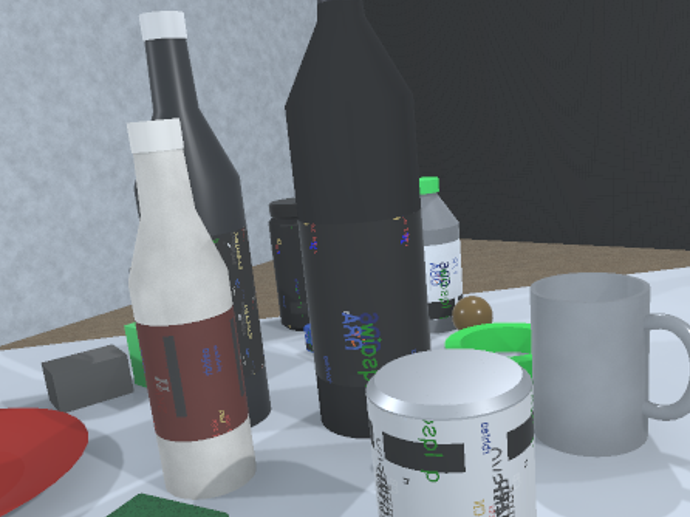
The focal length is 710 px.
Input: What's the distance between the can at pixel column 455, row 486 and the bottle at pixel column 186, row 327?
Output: 199 mm.
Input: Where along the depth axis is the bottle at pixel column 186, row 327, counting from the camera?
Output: 417 mm.
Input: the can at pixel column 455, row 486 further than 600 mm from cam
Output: No.
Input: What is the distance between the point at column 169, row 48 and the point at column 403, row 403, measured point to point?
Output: 320 mm.
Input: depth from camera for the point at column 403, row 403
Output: 289 mm.
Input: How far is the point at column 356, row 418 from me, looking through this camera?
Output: 495 mm.
